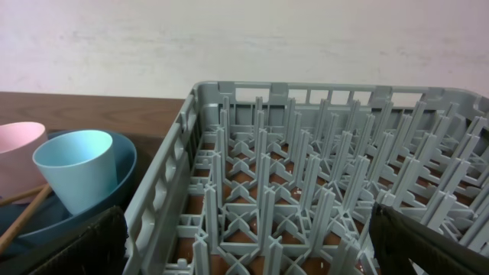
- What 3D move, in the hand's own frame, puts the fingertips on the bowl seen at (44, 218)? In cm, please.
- 23.4 centimetres to the left / 13.7 centimetres down / 15.0 centimetres forward
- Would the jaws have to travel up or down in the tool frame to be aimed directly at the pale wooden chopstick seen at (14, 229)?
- down
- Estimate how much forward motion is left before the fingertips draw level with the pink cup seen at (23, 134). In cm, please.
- about 21.1 centimetres
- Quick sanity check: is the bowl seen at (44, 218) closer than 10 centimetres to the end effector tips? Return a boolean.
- false
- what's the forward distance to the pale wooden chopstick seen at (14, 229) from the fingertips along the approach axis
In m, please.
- about 0.090 metres
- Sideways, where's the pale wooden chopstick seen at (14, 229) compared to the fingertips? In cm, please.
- 20.1 centimetres to the left
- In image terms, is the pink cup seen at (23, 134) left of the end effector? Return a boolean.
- true
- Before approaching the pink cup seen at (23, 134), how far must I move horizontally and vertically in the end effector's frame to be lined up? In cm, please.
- 28.0 centimetres to the left / 5.7 centimetres down
